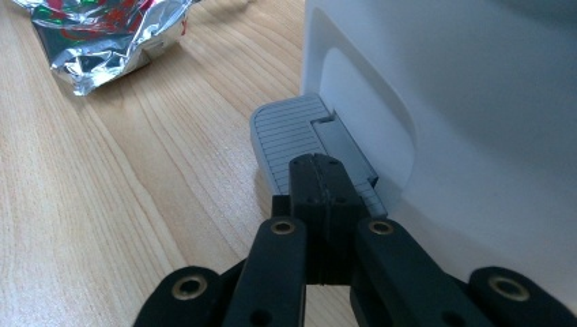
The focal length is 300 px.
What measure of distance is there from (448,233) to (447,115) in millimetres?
36

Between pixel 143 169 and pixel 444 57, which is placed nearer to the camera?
pixel 444 57

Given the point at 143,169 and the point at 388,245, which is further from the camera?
the point at 143,169

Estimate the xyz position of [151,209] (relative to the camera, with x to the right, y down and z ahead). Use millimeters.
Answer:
(-64, 21, 138)

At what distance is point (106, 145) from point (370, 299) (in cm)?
15.5

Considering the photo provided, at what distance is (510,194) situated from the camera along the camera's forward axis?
66mm

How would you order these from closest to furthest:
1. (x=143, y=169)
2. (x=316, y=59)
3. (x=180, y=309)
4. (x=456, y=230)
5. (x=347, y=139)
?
(x=180, y=309), (x=456, y=230), (x=347, y=139), (x=316, y=59), (x=143, y=169)

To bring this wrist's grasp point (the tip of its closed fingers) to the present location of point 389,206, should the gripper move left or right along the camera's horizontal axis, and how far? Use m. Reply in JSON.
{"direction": "right", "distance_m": 0.022}

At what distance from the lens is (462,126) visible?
0.215 ft

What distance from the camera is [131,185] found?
0.475 ft

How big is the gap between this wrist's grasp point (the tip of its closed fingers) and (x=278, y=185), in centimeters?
1.9

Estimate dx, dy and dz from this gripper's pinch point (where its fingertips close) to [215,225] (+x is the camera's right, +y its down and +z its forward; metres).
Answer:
(-0.042, 0.022, 0.022)

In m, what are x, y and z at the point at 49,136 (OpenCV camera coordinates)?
(-0.131, -0.014, 0.162)

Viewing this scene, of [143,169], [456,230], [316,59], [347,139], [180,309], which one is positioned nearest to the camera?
[180,309]

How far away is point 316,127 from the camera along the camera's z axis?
4.53 inches

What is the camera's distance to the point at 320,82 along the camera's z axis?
0.403 feet

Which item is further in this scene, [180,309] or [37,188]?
[37,188]

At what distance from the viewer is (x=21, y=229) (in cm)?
12.9

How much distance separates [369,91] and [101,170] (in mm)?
135

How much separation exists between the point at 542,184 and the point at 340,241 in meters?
0.044

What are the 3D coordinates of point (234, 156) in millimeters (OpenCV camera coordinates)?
(-28, -4, 159)

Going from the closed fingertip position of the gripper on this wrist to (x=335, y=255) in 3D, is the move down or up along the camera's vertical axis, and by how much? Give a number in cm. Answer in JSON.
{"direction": "down", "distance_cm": 1.7}

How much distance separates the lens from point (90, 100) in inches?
7.12

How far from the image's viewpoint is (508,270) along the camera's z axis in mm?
58

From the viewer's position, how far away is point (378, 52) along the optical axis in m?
0.078

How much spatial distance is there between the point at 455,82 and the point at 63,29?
0.262 metres

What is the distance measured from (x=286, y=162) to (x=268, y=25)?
18.0cm
